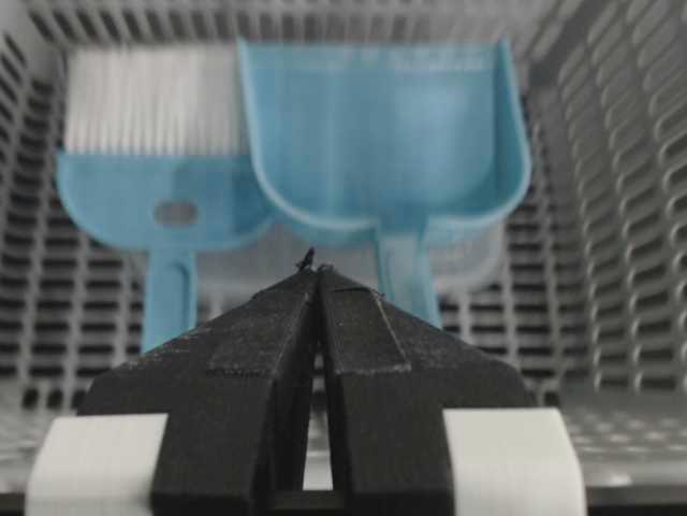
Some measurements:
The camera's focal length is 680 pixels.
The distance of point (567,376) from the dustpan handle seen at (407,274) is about 16.0 cm.
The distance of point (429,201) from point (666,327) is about 14.1 cm.
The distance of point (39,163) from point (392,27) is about 25.5 cm.
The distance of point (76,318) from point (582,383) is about 31.4 cm.
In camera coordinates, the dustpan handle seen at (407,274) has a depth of 33.5 cm.
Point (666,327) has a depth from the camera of 36.0 cm.
